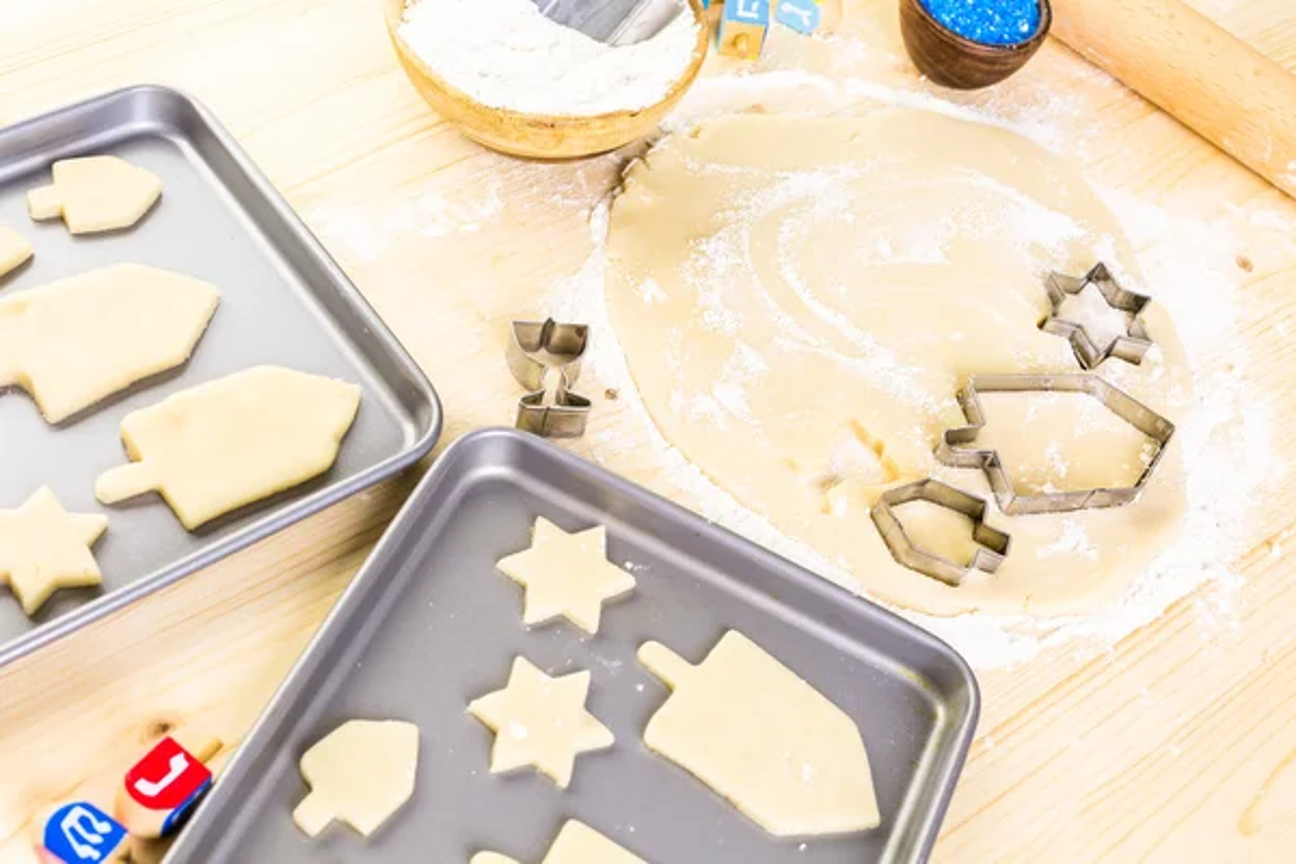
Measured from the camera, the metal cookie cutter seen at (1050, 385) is 83 cm away.
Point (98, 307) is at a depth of 74 cm.
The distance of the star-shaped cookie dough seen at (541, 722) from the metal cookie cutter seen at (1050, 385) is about 30 cm.
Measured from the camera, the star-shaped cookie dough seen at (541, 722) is 67 cm away.
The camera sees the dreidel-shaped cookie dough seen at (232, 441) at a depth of 71 cm.
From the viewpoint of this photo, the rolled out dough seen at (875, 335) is 83 cm away.
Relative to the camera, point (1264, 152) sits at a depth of 96 cm.
